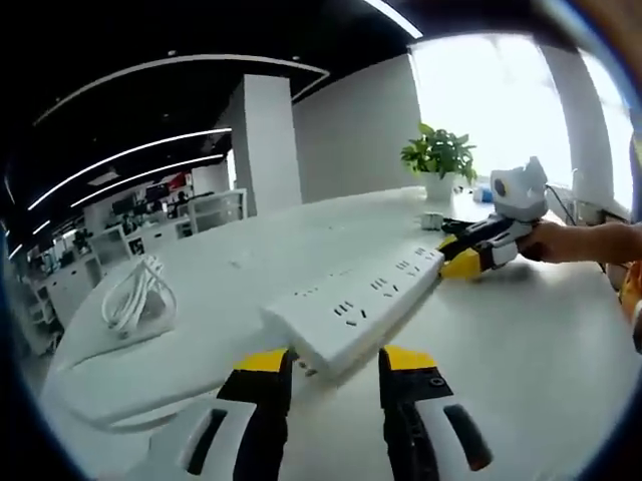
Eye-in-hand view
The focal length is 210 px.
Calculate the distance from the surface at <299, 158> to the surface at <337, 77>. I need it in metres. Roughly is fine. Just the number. 1.7
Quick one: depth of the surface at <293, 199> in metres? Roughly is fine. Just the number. 2.8
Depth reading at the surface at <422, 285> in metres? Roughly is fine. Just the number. 0.2
